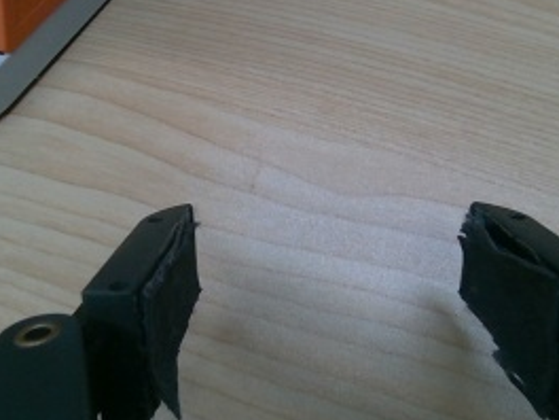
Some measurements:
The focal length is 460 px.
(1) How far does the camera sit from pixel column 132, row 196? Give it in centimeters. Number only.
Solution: 13.5
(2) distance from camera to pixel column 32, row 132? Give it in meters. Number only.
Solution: 0.150
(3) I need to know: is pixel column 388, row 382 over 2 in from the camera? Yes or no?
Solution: yes
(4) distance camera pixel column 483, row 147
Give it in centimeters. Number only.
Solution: 13.4
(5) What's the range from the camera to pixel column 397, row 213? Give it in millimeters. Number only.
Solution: 126
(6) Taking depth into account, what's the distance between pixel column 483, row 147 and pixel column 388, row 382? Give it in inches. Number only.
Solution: 2.9
